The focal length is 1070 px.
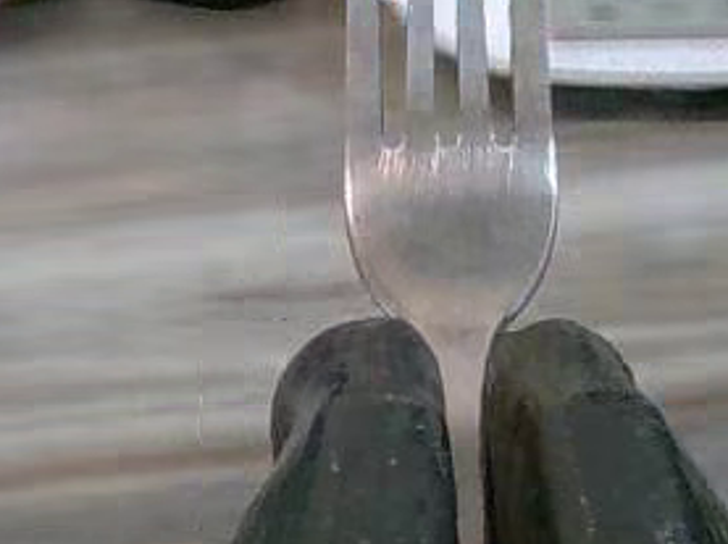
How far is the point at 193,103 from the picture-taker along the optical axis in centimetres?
45.5

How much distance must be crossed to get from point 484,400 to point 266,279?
0.222 meters

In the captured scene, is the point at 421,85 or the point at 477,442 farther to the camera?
the point at 421,85

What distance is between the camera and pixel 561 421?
0.244ft

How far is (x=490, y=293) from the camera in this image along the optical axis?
0.109 m

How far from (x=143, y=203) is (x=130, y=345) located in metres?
0.094

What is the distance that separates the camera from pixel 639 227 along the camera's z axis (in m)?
0.327

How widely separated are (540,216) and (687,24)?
30.6 cm

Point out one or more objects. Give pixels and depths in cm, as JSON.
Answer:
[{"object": "fork", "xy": [450, 229], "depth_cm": 11.4}]

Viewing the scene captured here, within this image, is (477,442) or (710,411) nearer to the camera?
(477,442)

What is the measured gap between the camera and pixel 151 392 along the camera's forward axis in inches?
10.29

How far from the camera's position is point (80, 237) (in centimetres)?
34.4

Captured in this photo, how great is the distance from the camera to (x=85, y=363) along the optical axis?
27.5cm

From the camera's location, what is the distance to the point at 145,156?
404mm

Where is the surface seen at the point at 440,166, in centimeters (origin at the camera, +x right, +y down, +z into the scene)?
(0.9, -1.2, 11.9)

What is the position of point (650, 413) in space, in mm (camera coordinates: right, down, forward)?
(21, 10, 76)

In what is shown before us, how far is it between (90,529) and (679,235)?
0.195 meters

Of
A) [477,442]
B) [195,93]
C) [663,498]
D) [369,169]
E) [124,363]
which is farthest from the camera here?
[195,93]
